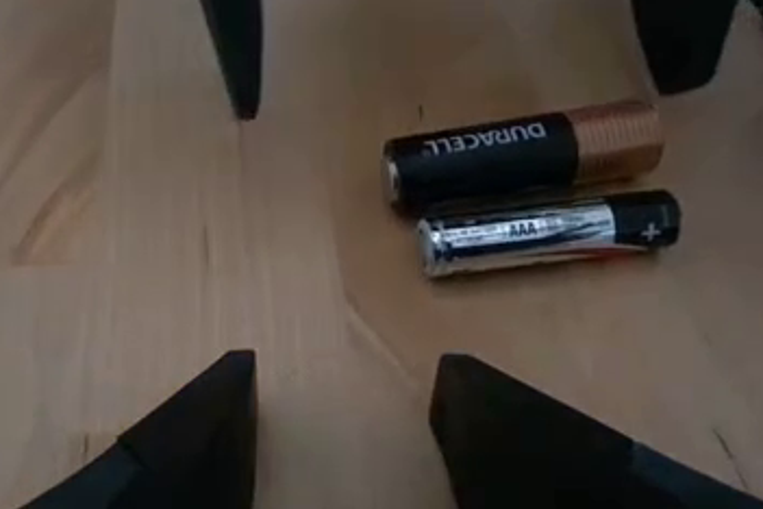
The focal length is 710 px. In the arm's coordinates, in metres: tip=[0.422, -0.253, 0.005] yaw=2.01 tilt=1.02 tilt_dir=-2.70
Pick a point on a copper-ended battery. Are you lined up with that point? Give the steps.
Copper-ended battery: pixel (592, 144)
Where the gripper would land if it went straight down: (345, 391)
Gap right in the image ≈ 0.045 m
Gap up in the image ≈ 0.039 m
Image right, in the arm's axes = (cos(yaw), sin(yaw)) = (cos(2.01), sin(2.01)) = (-0.425, 0.905)
Image up, in the arm's axes = (-sin(yaw), cos(yaw)) = (-0.905, -0.425)
Move = gap right * image right + gap up * image up = 0.045 * (-0.425, 0.905) + 0.039 * (-0.905, -0.425) = (-0.054, 0.024) m
Target = tip + move = (0.422, -0.253) + (-0.054, 0.024) = (0.368, -0.229) m
Distance to move = sqrt((-0.054)^2 + 0.024^2) = 0.059 m
Lined up (within 0.02 m)? 0.059 >= 0.02, so no
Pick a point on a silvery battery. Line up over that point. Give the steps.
Silvery battery: pixel (627, 222)
Where the gripper would land if it went straight down: (345, 391)
Gap right in the image ≈ 0.048 m
Gap up in the image ≈ 0.024 m
Image right, in the arm's axes = (cos(yaw), sin(yaw)) = (cos(2.01), sin(2.01)) = (-0.425, 0.905)
Image up, in the arm's axes = (-sin(yaw), cos(yaw)) = (-0.905, -0.425)
Move = gap right * image right + gap up * image up = 0.048 * (-0.425, 0.905) + 0.024 * (-0.905, -0.425) = (-0.042, 0.033) m
Target = tip + move = (0.422, -0.253) + (-0.042, 0.033) = (0.380, -0.220) m
Distance to move = sqrt((-0.042)^2 + 0.033^2) = 0.053 m
Lined up to begin with (within 0.02 m)? 0.053 >= 0.02, so no
